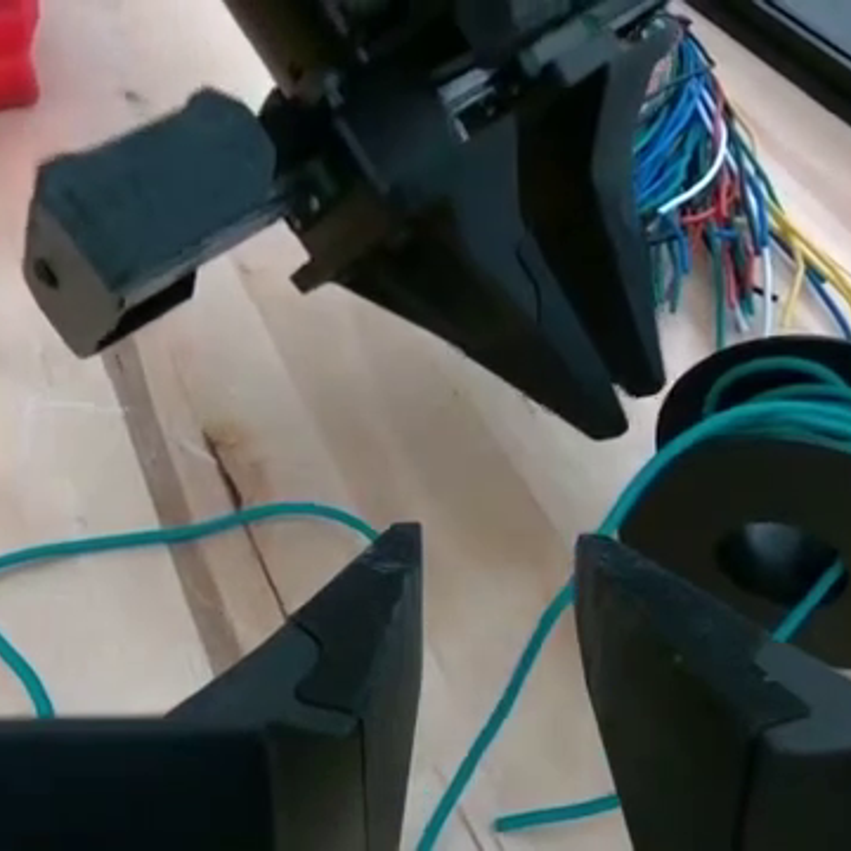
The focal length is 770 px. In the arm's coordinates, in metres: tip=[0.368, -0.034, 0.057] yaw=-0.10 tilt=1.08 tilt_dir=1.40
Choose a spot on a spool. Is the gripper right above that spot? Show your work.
Spool: pixel (745, 528)
Spot straight below the gripper: (445, 725)
Gap right in the picture ≈ 0.057 m
Gap up in the picture ≈ 0.030 m
Picture right, in the arm's axes = (cos(yaw), sin(yaw)) = (cos(-0.10), sin(-0.10)) = (0.995, -0.100)
Picture up, in the arm's axes = (-sin(yaw), cos(yaw)) = (0.100, 0.995)
Move = gap right * picture right + gap up * picture up = 0.057 * (0.995, -0.100) + 0.030 * (0.100, 0.995) = (0.060, 0.024) m
Goal = tip + move = (0.368, -0.034) + (0.060, 0.024) = (0.428, -0.010) m
Distance to move = sqrt(0.060^2 + 0.024^2) = 0.065 m
Lined up (within 0.02 m)? 0.065 >= 0.02, so no
